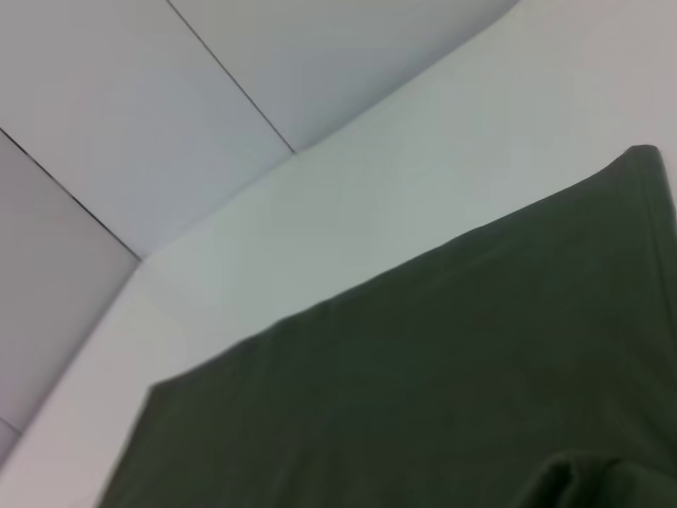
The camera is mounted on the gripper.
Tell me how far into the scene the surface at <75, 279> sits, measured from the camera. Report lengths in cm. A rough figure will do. It's 108 centimetres away.
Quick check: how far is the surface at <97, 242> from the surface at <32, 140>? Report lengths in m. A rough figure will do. Approximately 0.20 metres.
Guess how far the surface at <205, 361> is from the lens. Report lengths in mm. That's 650 millimetres.
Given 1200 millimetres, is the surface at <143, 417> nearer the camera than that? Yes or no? yes
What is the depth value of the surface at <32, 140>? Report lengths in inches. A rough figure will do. About 42 inches.
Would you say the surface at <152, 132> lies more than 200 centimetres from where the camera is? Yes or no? no
